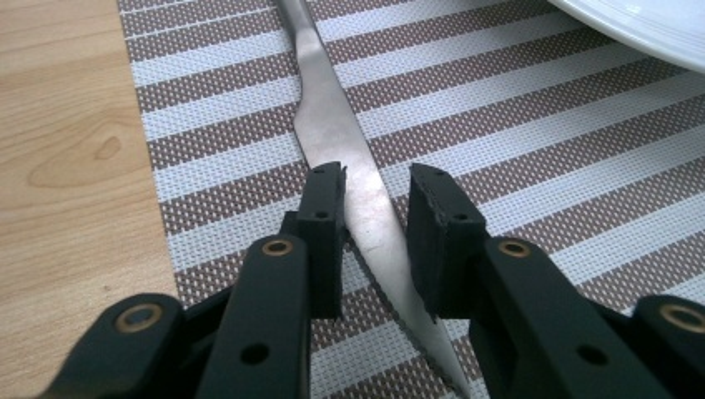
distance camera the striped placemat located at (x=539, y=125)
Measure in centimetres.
13.1 cm
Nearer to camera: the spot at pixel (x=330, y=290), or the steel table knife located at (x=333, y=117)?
The spot at pixel (x=330, y=290)
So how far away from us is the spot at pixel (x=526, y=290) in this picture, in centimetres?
6.0 cm
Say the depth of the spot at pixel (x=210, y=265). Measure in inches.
4.1 in
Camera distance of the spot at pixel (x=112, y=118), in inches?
4.7 in
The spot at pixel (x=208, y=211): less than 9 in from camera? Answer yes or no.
Yes
